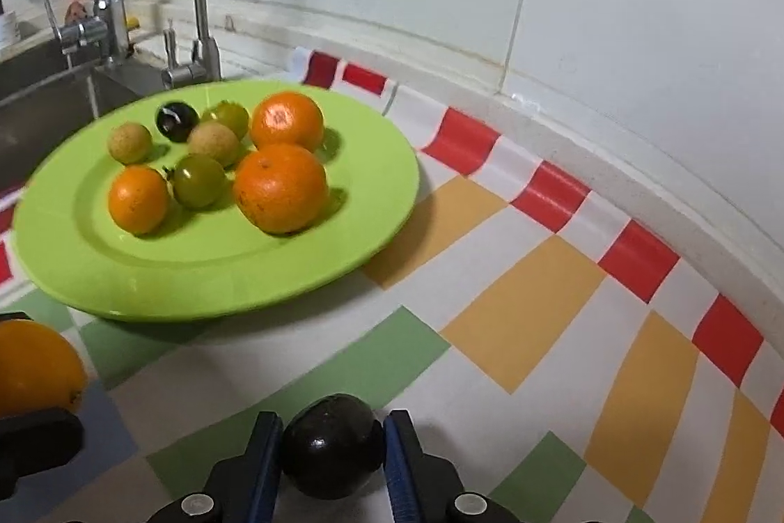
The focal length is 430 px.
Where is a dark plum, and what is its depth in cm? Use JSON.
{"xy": [333, 446], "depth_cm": 10.6}
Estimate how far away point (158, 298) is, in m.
0.151
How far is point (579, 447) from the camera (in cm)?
13.5
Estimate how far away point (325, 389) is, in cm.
14.9
